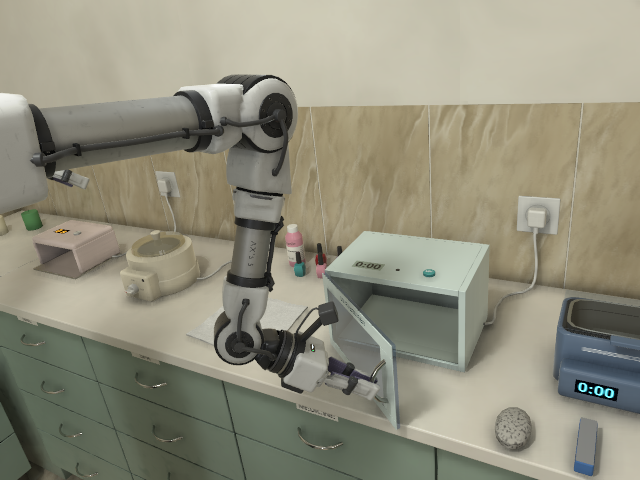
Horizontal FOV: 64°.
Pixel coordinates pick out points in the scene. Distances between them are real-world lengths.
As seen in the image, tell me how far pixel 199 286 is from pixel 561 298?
872 mm

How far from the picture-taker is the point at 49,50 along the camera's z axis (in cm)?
164.4

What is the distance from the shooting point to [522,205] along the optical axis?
3.648 feet

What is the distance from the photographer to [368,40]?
3.706 feet

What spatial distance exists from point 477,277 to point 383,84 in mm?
495

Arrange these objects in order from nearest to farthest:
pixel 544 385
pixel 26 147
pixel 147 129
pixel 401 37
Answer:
pixel 26 147
pixel 147 129
pixel 544 385
pixel 401 37

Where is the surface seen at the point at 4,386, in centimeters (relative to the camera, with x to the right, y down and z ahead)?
(-107.2, 49.8, 173.7)

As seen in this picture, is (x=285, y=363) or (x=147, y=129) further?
(x=285, y=363)

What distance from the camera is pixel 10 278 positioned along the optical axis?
4.986 ft

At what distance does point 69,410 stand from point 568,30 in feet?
5.238

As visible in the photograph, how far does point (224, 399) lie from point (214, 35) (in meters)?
0.899

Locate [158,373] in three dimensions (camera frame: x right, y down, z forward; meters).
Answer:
(-0.372, 0.307, 1.177)

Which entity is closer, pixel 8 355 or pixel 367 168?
pixel 367 168

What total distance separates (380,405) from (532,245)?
0.538 m

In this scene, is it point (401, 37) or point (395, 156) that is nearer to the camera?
point (401, 37)

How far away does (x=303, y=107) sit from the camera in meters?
1.278

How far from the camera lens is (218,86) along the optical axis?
596 mm

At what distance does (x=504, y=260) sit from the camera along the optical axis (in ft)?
3.896

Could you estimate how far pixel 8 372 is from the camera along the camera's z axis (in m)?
1.668

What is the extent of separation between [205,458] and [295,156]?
2.580ft

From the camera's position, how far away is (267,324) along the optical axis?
1135 mm

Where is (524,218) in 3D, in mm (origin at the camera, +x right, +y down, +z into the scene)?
(449, -47, 1122)

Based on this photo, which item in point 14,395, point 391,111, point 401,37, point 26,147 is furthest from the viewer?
point 14,395
